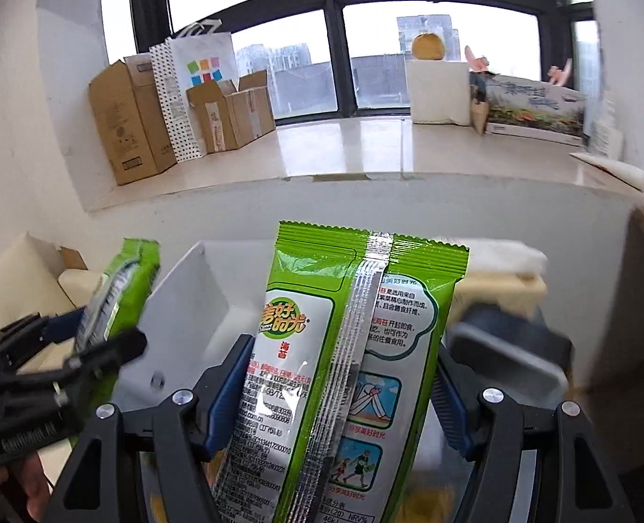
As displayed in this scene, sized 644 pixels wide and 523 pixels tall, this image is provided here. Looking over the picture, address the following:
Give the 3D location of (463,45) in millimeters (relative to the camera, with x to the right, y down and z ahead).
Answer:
(438, -692, 635)

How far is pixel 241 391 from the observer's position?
0.089m

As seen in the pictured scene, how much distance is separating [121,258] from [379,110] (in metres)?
0.905

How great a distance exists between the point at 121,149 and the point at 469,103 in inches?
39.86

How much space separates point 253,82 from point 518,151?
79.3 centimetres

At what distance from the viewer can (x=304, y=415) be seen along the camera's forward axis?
81 mm

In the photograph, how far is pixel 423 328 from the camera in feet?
0.284

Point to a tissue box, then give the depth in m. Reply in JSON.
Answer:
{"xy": [500, 278], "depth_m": 0.263}

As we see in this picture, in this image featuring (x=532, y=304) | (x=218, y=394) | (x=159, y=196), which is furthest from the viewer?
(x=159, y=196)

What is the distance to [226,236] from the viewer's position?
563 mm

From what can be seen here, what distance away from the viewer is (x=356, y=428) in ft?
0.252

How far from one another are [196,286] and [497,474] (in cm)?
36.4

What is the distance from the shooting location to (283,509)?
0.065 m

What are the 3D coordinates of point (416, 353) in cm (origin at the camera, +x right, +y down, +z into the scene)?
(3.0, 2.9, 8.4)

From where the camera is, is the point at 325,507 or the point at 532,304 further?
the point at 532,304

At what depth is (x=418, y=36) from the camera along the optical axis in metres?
0.566

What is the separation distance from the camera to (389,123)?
712 millimetres

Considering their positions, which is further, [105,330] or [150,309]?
[150,309]
